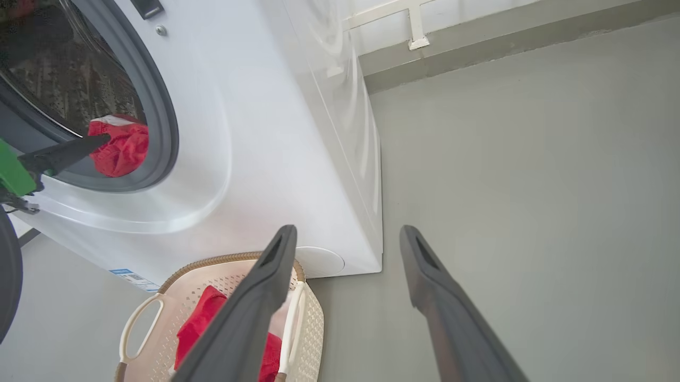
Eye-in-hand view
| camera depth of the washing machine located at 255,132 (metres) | 0.269 |
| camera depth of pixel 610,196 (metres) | 0.442 |
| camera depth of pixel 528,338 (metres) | 0.355 |
